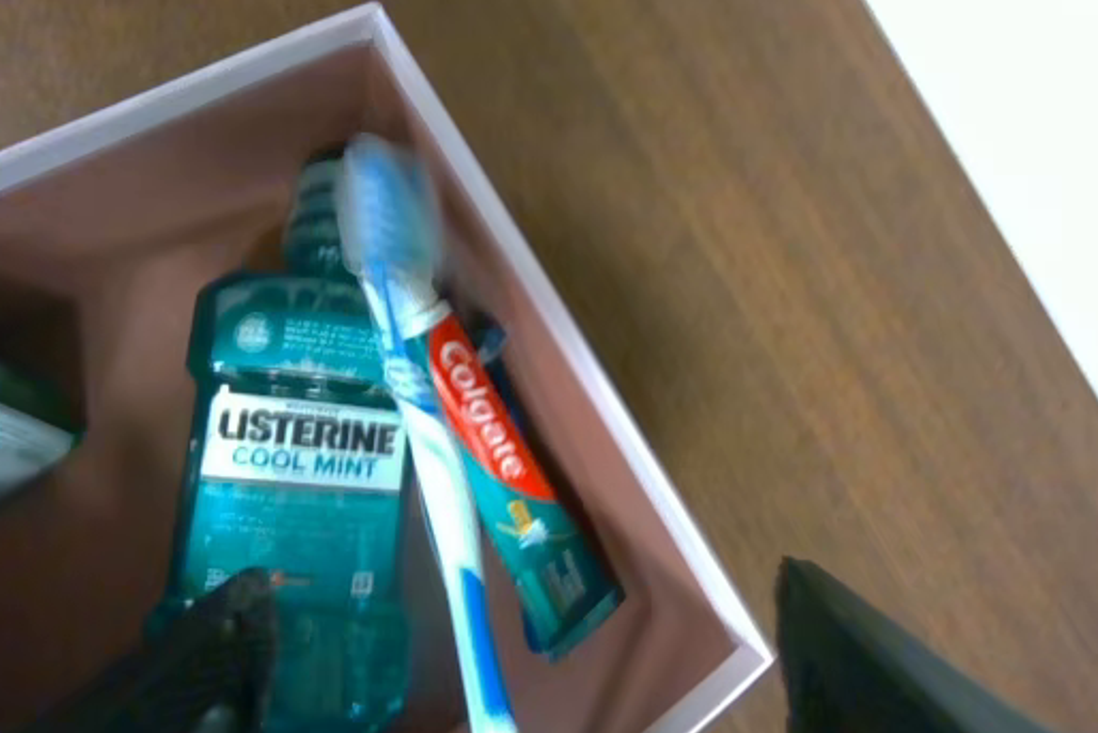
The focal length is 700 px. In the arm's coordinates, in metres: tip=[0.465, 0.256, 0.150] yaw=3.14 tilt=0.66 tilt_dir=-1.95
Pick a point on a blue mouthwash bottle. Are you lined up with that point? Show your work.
Blue mouthwash bottle: pixel (297, 464)
Spot straight below the gripper: (399, 536)
Gap right in the image ≈ -0.031 m
Gap up in the image ≈ 0.022 m
Image right, in the arm's axes = (cos(yaw), sin(yaw)) = (cos(3.14), sin(3.14)) = (-1.000, 0.002)
Image up, in the arm's axes = (-sin(yaw), cos(yaw)) = (-0.002, -1.000)
Move = gap right × image right + gap up × image up = -0.031 × (-1.000, 0.002) + 0.022 × (-0.002, -1.000) = (0.031, -0.022) m
Target = tip + move = (0.465, 0.256) + (0.031, -0.022) = (0.496, 0.234) m
Length of the move = √(0.031² + (-0.022)²) = 0.038 m
Lined up (within 0.02 m)? 0.038 ≥ 0.02, so no
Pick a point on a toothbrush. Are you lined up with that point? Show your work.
Toothbrush: pixel (389, 229)
Spot straight below the gripper: (399, 536)
Gap right in the image ≈ -0.010 m
Gap up in the image ≈ 0.082 m
Image right, in the arm's axes = (cos(yaw), sin(yaw)) = (cos(3.14), sin(3.14)) = (-1.000, 0.002)
Image up, in the arm's axes = (-sin(yaw), cos(yaw)) = (-0.002, -1.000)
Move = gap right × image right + gap up × image up = -0.010 × (-1.000, 0.002) + 0.082 × (-0.002, -1.000) = (0.010, -0.082) m
Target = tip + move = (0.465, 0.256) + (0.010, -0.082) = (0.475, 0.174) m
Length of the move = √(0.010² + (-0.082)²) = 0.083 m
Lined up (within 0.02 m)? 0.083 ≥ 0.02, so no
